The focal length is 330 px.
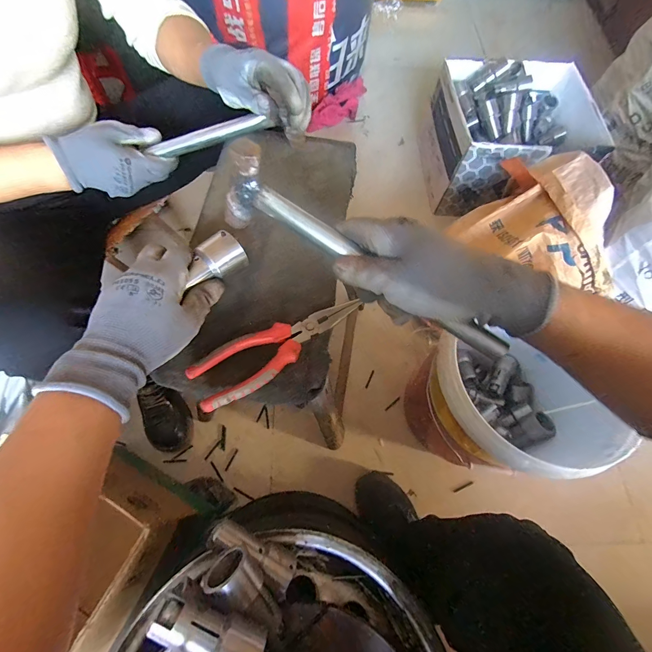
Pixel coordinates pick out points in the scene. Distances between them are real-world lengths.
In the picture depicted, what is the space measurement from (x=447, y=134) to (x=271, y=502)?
3.383 ft

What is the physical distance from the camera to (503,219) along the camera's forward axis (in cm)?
77.3

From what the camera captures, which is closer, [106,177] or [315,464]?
[106,177]

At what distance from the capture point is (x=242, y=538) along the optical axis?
0.371 m

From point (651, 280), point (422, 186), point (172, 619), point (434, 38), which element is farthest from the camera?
point (434, 38)

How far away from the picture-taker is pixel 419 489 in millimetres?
727

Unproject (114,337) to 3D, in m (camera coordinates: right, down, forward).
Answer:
(-0.163, 0.009, 0.258)

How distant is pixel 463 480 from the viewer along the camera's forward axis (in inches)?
29.22

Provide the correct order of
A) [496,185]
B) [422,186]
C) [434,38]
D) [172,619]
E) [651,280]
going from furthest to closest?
[434,38], [422,186], [496,185], [651,280], [172,619]

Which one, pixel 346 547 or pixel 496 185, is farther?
pixel 496 185

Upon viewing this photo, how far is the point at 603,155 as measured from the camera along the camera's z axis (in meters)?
0.864

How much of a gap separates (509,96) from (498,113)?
41mm

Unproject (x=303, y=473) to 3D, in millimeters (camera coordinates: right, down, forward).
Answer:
(-51, 329, 745)

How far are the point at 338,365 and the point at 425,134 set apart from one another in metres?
0.892

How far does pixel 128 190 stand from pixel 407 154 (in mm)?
951

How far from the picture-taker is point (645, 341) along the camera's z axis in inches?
9.03

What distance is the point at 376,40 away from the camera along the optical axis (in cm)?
141.4

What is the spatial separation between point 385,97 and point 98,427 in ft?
4.487

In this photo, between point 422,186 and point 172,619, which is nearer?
point 172,619

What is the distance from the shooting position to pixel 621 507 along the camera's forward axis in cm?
69.8

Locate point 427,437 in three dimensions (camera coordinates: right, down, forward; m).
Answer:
(0.229, 0.252, 0.752)

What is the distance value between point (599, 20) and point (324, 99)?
4.211 feet

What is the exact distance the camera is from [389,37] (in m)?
1.395
